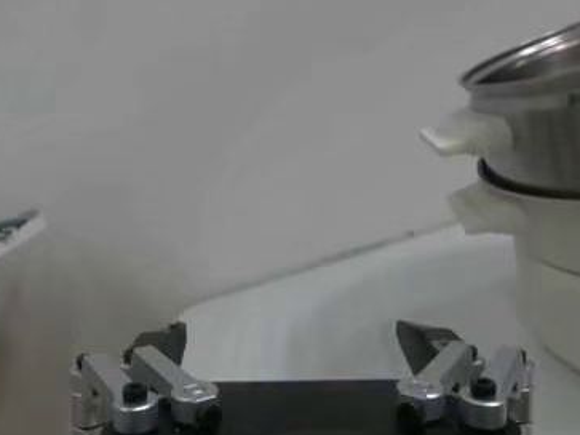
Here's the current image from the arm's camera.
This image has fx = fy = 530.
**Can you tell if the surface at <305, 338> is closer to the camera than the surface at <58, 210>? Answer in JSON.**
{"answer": true}

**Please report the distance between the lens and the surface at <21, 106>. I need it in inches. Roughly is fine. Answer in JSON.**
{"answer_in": 28}

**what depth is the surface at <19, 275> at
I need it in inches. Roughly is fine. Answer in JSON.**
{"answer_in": 31}

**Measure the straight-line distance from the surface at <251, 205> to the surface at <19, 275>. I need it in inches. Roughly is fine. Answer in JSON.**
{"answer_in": 15}

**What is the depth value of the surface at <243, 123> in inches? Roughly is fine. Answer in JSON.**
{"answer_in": 28}

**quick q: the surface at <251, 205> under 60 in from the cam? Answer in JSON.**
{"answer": true}

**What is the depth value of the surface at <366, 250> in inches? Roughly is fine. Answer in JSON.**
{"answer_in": 29}

